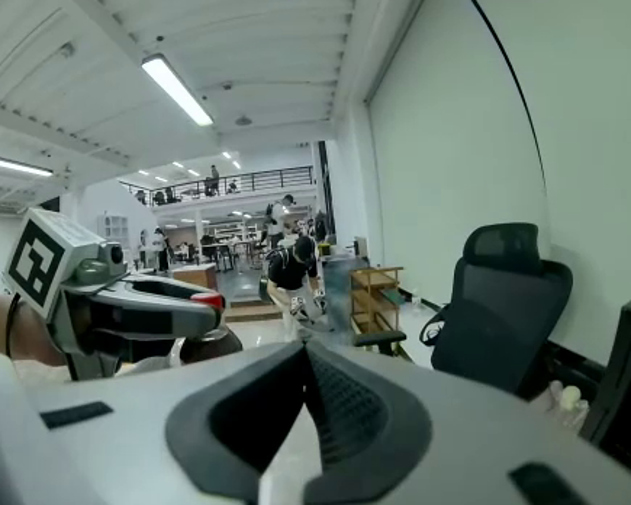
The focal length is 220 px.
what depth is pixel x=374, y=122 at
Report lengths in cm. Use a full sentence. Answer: Measured from the camera, pixel x=374, y=122 is 215.6 cm away.
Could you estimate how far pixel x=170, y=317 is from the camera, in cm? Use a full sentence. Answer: The distance from the camera to pixel x=170, y=317 is 14.9 cm.
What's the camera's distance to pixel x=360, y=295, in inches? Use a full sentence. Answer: Pixel x=360, y=295 has a depth from the camera of 92.1 in.
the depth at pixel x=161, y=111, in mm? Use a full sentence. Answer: Pixel x=161, y=111 lies at roughly 2125 mm from the camera.
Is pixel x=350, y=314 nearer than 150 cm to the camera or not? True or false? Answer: false
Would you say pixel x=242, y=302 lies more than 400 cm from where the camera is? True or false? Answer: false
